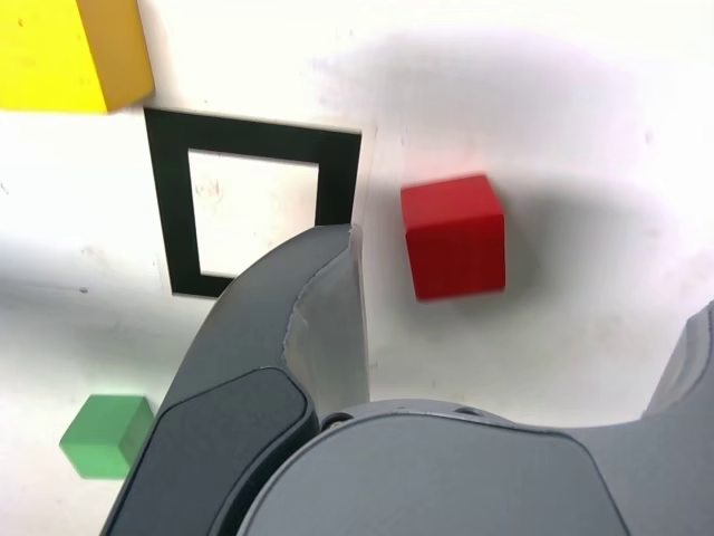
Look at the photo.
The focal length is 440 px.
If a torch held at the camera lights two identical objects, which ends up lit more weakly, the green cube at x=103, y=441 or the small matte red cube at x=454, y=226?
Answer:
the green cube
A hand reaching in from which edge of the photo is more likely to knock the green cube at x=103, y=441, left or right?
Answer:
left
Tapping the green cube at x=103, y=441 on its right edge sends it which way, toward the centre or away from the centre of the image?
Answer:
away from the centre
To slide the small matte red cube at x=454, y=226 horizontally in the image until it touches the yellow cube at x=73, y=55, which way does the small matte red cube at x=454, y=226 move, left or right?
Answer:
left
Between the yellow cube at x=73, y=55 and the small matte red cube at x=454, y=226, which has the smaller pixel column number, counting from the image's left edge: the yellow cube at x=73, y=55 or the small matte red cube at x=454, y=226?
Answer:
the yellow cube
